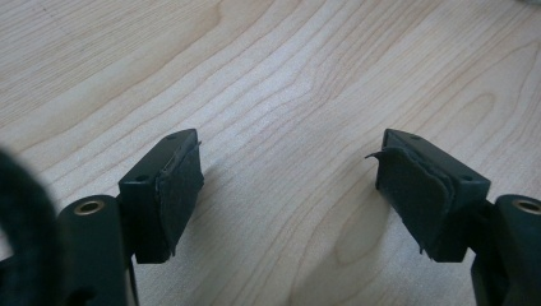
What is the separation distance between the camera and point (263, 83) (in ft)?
0.422

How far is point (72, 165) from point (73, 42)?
0.065 m

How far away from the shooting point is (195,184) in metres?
0.099

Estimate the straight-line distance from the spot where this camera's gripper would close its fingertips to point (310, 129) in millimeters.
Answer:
20

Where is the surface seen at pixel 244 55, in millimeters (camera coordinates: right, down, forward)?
(-12, -47, 134)

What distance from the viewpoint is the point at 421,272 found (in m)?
0.101

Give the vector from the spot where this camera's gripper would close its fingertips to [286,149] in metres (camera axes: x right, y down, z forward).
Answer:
(-0.003, -0.008, 0.005)

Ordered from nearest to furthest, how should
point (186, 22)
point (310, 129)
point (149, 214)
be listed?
point (149, 214)
point (310, 129)
point (186, 22)

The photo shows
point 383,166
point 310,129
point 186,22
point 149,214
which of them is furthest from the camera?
point 186,22

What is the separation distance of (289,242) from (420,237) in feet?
0.145

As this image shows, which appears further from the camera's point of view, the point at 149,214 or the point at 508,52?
the point at 508,52

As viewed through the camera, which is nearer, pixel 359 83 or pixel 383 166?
pixel 383 166

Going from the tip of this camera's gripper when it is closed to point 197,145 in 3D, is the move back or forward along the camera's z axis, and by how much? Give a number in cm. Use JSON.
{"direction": "back", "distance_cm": 1.9}

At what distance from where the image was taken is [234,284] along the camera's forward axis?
3.80 inches

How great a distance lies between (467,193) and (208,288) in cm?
8.4

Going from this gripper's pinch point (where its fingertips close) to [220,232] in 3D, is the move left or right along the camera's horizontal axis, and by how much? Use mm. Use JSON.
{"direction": "left", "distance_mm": 29}

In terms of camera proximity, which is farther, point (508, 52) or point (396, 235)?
point (508, 52)

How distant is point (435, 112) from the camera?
0.124 meters

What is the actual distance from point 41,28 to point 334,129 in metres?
0.152

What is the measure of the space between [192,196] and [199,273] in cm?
2.9

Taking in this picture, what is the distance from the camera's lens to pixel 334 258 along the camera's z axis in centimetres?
10.2

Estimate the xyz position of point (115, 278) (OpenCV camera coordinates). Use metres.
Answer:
(-0.028, 0.023, 0.049)

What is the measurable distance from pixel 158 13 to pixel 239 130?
3.18 inches

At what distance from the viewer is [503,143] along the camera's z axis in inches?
4.71

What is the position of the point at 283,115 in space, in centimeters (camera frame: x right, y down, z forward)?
(0.7, -1.6, 12.3)

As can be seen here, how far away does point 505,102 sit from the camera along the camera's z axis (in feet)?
0.413

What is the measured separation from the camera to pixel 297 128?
121 mm
